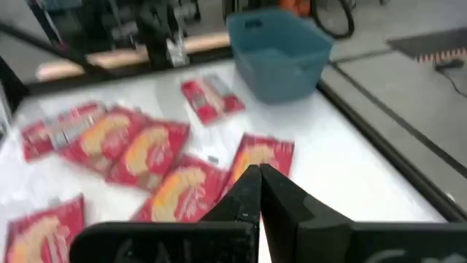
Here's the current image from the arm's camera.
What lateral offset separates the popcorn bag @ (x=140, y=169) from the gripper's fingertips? The off-center distance of the popcorn bag @ (x=140, y=169) from the gripper centerline is 18 cm to the left.
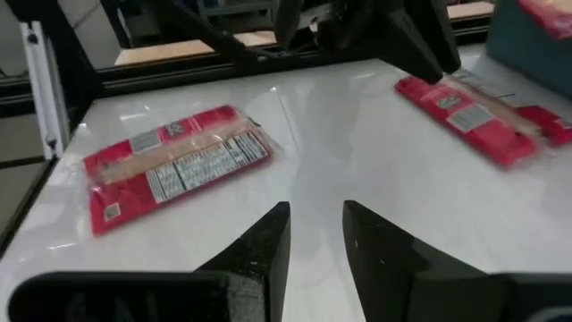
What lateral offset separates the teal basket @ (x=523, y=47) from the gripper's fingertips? The off-center distance of the teal basket @ (x=523, y=47) from the gripper centerline is 28 cm to the right.
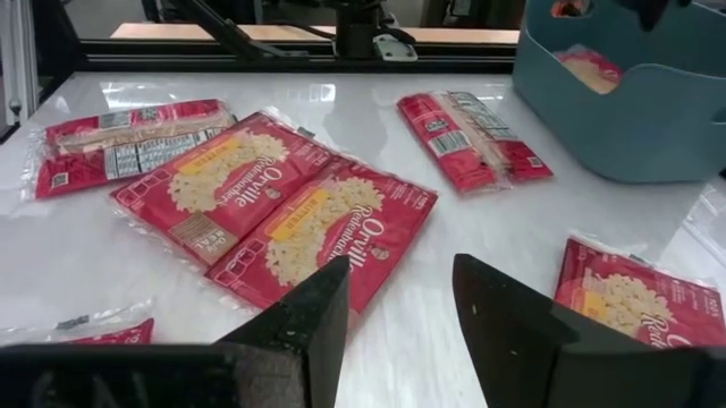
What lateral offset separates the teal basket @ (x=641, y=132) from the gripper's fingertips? The off-center distance of the teal basket @ (x=641, y=132) from the gripper centerline is 23 cm to the right.
